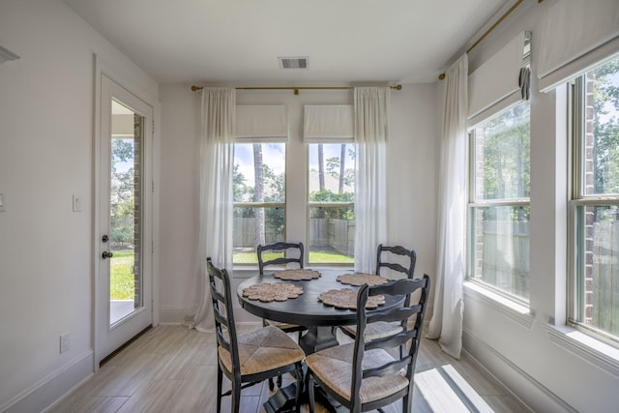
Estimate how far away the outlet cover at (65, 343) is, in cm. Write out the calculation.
Edges: (64, 333), (64, 353)
Actual span ≈ 14.1 cm
Apparent span = 353 - 333 = 20 px
Focal length ≈ 280 px
Distance = focal length · actual span / apparent span = 280 · 14.1 / 20 = 197.4 cm
